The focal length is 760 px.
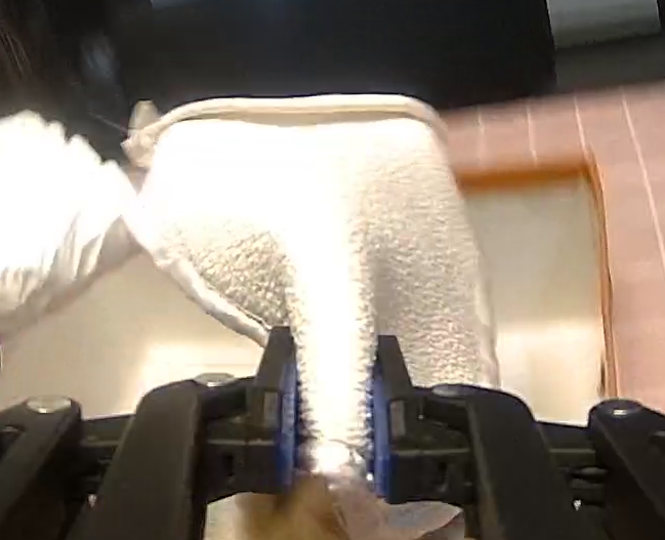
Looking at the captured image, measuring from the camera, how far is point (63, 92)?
114.33 inches

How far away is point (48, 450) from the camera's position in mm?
80

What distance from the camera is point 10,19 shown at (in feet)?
8.833

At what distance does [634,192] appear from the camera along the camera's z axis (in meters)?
0.470

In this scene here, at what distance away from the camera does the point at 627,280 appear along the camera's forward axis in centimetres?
41.9

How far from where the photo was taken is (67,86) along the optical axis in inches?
115.16

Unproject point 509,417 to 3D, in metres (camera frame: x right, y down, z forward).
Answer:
(0.021, 0.018, 0.091)

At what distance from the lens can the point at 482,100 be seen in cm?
63.6

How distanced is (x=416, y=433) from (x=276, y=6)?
0.605 metres

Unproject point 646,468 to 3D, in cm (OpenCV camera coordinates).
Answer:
(3.3, 2.2, 7.6)

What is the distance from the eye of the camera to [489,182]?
35.0 cm

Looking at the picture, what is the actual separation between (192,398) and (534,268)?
301 millimetres

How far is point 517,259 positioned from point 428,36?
12.50 inches

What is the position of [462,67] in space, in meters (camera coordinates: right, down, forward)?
(0.110, -0.170, 0.626)

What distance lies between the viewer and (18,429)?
0.086 metres
